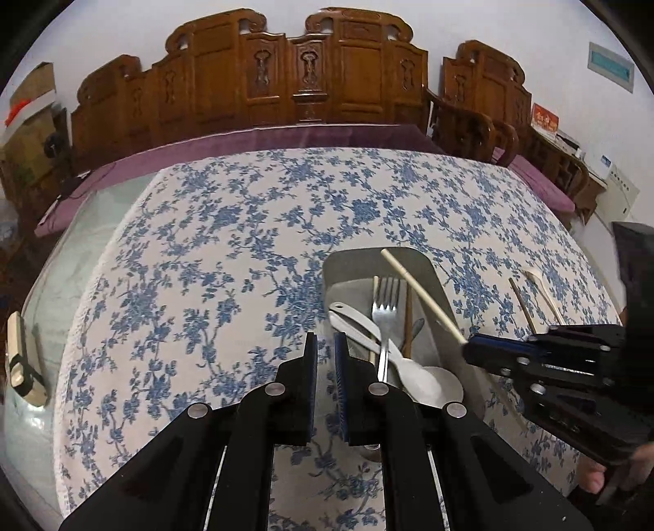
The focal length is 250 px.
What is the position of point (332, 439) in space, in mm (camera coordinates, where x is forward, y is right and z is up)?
(197, 5, -149)

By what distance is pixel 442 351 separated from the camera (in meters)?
0.252

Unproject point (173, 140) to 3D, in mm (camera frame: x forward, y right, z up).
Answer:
(976, -787, 710)

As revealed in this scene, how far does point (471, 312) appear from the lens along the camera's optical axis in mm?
286

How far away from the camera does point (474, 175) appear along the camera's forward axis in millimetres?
545

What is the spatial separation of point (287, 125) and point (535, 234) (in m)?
1.089

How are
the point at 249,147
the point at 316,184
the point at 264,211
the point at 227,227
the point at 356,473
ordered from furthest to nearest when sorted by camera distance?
the point at 249,147, the point at 316,184, the point at 264,211, the point at 227,227, the point at 356,473

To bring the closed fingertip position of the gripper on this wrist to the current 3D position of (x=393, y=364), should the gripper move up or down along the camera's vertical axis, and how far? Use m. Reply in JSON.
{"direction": "down", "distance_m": 0.048}

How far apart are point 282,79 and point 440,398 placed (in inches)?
50.68

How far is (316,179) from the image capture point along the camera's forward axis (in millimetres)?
463

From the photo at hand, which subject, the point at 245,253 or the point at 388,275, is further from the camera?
the point at 245,253

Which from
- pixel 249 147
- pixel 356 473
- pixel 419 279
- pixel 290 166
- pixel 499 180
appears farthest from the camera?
pixel 249 147

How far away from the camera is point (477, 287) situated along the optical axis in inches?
12.26

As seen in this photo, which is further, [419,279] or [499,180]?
[499,180]

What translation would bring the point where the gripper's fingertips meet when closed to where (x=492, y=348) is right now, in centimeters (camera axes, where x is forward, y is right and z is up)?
(0.5, 11.0, -1.2)

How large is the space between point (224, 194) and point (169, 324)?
27.4 cm

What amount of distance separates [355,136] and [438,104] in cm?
44.0

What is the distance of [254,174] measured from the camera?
18.83 inches

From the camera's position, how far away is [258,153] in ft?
1.781

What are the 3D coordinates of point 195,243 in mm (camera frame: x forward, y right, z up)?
(347, -202, 53)

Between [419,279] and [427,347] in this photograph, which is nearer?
[427,347]

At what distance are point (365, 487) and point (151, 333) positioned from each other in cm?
29.2

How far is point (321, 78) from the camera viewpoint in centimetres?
90.5

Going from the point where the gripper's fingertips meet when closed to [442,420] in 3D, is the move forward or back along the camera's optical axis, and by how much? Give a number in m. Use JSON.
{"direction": "back", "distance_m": 0.068}

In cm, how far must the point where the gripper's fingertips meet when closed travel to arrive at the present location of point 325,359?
12.7

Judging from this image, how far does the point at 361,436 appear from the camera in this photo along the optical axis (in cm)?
6.4

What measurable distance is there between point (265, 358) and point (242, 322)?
0.051 m
